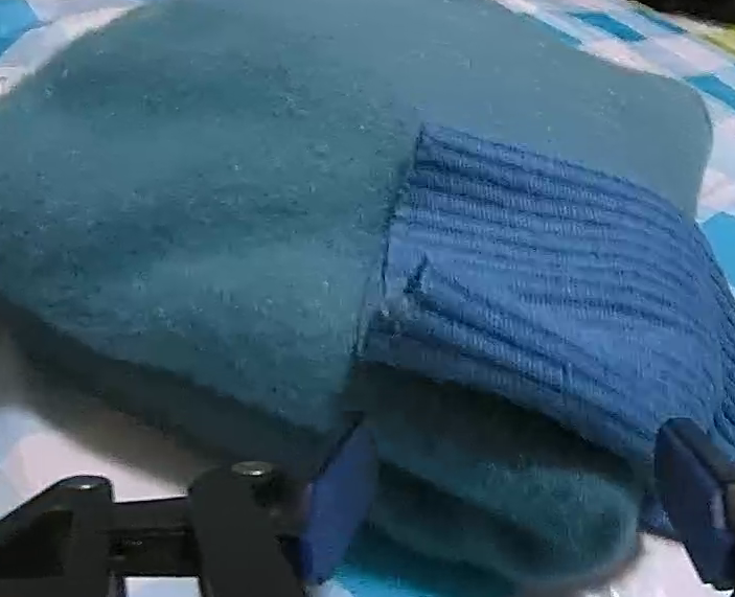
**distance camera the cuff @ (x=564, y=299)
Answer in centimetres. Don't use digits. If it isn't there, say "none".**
eighteen centimetres

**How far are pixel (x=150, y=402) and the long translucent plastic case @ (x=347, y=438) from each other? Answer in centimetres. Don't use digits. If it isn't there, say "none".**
none

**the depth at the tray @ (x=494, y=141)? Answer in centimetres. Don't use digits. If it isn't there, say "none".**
none

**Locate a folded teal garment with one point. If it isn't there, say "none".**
(x=219, y=174)

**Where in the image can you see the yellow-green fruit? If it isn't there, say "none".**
none

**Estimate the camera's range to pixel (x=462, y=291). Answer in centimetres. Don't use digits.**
sixteen centimetres

